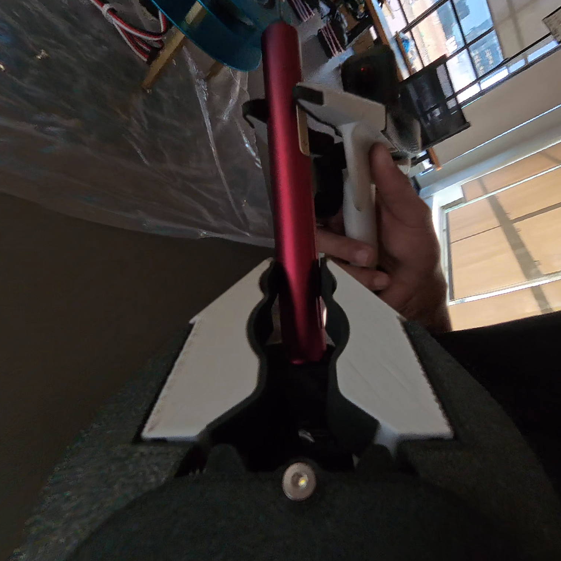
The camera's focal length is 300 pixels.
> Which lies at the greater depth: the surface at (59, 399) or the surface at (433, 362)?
the surface at (59, 399)
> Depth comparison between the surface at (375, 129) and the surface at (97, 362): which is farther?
the surface at (375, 129)
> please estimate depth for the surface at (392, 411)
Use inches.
2.5 in
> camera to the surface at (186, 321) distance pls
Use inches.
6.3 in
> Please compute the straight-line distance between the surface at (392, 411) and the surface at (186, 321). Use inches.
4.7 in
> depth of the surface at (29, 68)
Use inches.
5.6 in
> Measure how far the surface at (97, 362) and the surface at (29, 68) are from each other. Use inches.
5.2 in
